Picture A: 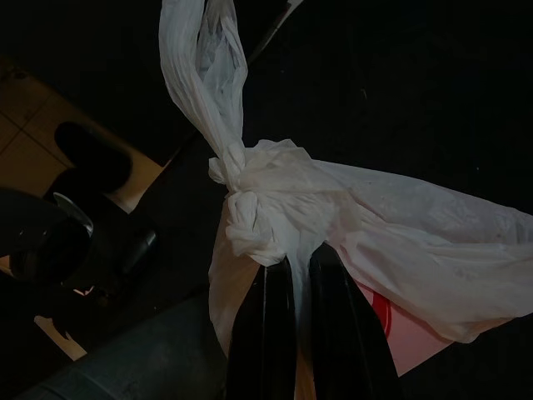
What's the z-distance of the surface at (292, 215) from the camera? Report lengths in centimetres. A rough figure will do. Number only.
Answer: 10
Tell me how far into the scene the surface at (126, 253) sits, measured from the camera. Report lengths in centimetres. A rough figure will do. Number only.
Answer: 76
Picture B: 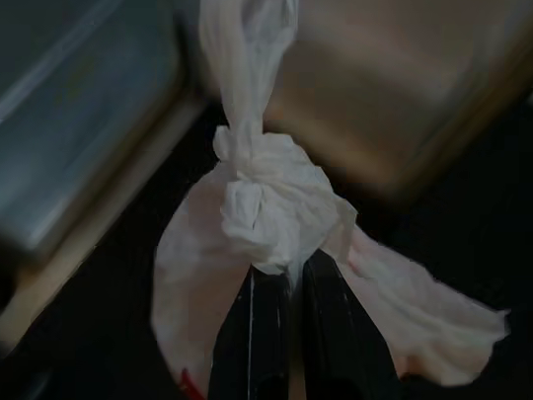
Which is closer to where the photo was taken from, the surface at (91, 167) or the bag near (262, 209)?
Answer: bag near (262, 209)
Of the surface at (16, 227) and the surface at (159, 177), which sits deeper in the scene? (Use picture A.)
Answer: surface at (159, 177)
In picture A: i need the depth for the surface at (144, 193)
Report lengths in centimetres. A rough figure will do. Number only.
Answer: 80
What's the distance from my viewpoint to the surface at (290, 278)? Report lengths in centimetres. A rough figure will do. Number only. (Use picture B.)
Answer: 9
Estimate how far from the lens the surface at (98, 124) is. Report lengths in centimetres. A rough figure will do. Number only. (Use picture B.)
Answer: 76
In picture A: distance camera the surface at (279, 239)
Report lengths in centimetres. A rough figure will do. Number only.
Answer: 9
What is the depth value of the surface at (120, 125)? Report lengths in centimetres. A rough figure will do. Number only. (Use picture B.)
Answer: 81
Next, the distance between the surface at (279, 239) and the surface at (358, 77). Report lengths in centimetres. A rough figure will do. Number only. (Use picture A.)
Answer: 82
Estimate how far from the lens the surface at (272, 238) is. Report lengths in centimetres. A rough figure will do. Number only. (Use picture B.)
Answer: 9
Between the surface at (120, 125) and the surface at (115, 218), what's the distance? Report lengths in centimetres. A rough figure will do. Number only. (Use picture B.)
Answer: 20
